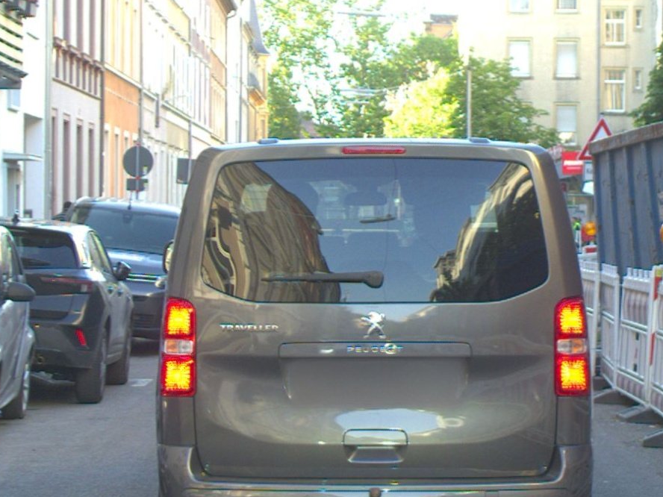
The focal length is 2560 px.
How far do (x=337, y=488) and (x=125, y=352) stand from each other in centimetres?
1200

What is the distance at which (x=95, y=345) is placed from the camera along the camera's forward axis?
68.6ft

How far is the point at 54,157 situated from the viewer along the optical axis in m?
42.8

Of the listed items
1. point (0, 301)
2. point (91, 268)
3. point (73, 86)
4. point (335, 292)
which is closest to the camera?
point (335, 292)

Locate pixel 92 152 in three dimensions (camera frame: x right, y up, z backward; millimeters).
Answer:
(-4926, 1964, -52612)

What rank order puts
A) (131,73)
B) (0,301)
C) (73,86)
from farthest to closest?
(131,73) > (73,86) > (0,301)

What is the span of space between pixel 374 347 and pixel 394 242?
427mm

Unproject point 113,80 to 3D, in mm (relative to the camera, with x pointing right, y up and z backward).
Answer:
(-4775, 3654, -56046)

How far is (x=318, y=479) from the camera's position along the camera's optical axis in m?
10.1

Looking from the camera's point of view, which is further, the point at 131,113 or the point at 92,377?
the point at 131,113

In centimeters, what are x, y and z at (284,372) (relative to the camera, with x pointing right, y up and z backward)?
(-19, -49, -1012)

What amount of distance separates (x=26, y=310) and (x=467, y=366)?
29.8 feet

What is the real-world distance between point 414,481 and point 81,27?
4097 centimetres

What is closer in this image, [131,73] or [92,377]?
[92,377]

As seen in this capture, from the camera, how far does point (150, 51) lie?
65.7 m

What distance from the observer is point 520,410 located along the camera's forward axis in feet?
33.3

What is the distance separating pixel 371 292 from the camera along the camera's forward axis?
33.1ft

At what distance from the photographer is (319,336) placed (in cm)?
1011

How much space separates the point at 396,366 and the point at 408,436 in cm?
28

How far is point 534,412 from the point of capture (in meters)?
10.1

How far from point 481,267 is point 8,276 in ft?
33.9

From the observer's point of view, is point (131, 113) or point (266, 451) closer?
point (266, 451)

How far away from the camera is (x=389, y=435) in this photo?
10.1 meters
